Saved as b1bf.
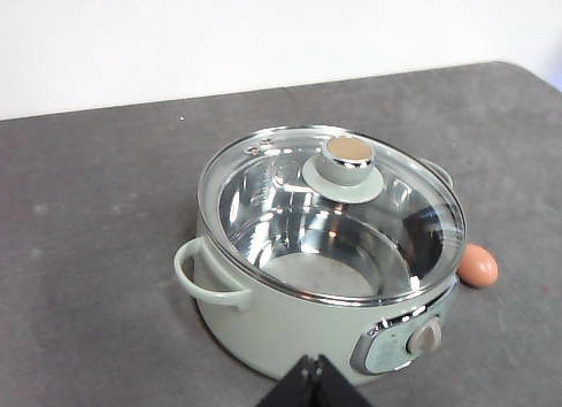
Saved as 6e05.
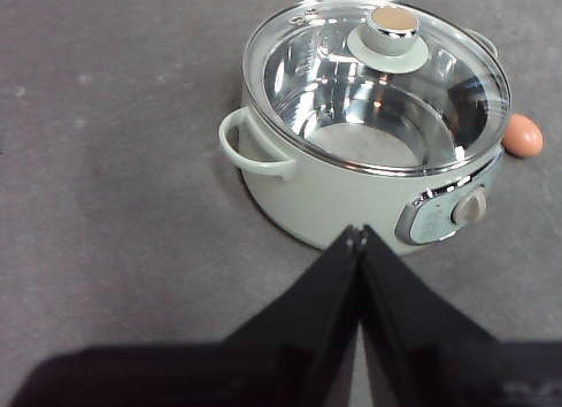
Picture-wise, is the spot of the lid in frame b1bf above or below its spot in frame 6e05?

below

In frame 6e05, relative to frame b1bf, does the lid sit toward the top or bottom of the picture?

top

